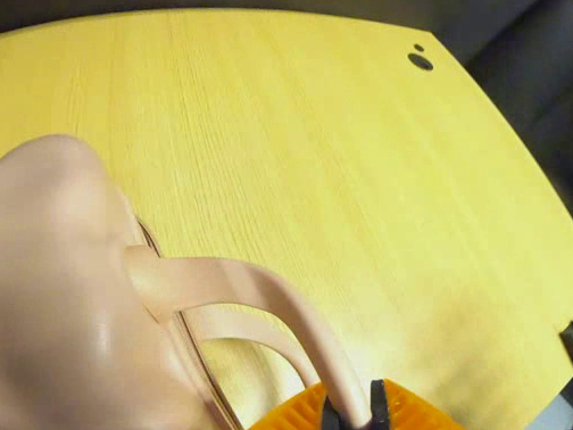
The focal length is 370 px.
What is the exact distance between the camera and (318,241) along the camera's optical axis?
0.344 m

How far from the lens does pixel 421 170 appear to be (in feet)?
1.434

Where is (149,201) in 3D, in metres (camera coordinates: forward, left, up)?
(0.315, 0.124, 0.013)

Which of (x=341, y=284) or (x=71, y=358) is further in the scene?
(x=341, y=284)

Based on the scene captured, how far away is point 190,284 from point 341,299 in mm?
215

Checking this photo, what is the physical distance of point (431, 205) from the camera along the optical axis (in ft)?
1.353

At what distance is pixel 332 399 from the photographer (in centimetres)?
10.3

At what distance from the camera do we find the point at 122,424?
101mm

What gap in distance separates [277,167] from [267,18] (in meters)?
0.323

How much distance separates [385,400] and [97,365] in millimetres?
101

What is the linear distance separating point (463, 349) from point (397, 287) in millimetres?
106

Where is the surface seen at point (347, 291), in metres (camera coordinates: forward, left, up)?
(0.324, -0.053, -0.079)

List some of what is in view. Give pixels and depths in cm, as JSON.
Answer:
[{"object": "yellow wooden table", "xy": [337, 168], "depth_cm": 39.6}]

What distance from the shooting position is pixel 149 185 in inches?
12.67

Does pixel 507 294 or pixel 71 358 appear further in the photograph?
pixel 507 294

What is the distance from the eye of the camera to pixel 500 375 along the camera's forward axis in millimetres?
314

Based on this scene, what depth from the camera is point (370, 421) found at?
0.320 feet

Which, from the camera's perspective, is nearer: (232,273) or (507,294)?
(232,273)
